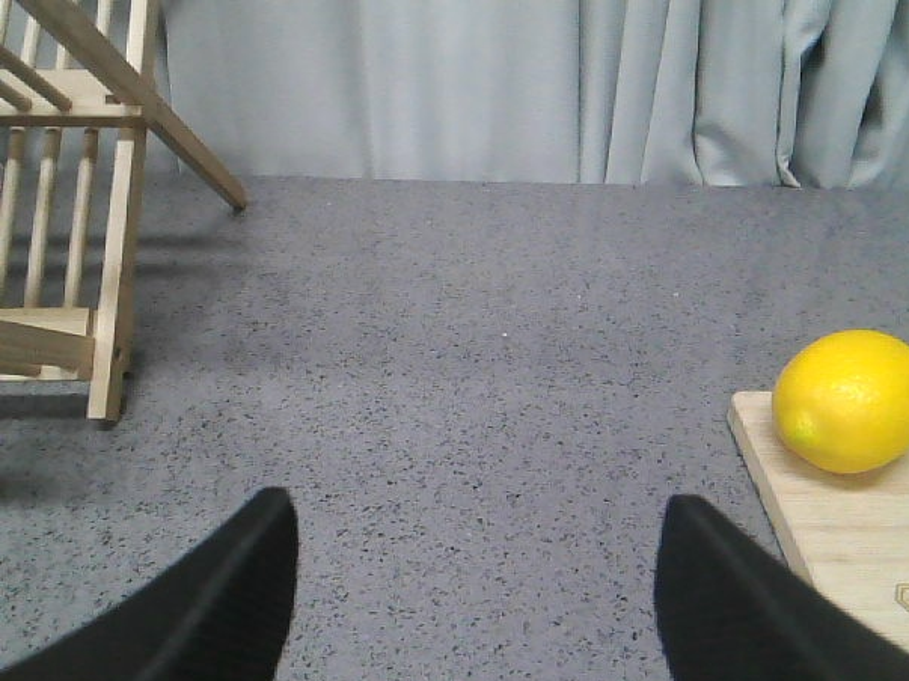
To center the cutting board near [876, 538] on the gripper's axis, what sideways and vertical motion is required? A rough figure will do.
Right: 7 inches and down: 5 inches.
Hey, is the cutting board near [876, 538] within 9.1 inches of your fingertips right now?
Nope.
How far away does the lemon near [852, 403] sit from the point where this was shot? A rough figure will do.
Around 13 inches.
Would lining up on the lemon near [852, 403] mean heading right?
Yep.
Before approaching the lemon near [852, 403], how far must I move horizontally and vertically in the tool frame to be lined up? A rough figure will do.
Right: 7 inches and down: 3 inches.
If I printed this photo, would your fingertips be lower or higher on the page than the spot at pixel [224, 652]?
Higher.
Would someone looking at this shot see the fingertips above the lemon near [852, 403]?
Nope.
